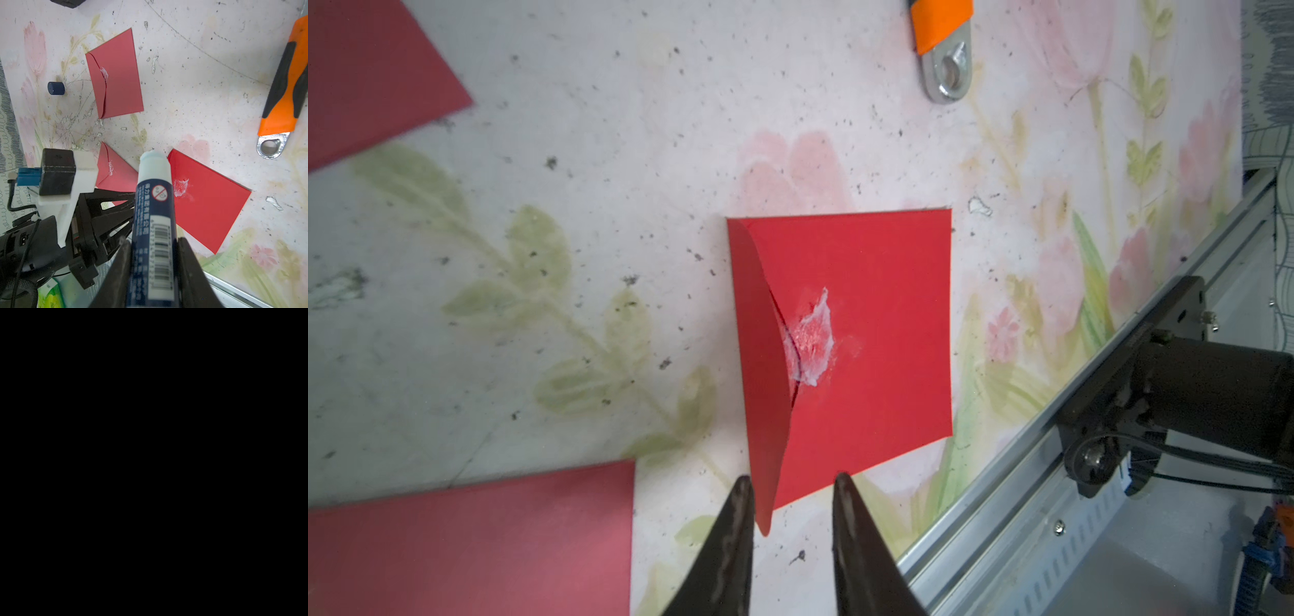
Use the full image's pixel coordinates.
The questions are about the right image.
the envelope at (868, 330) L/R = Right.
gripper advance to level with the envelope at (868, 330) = 2.7 in.
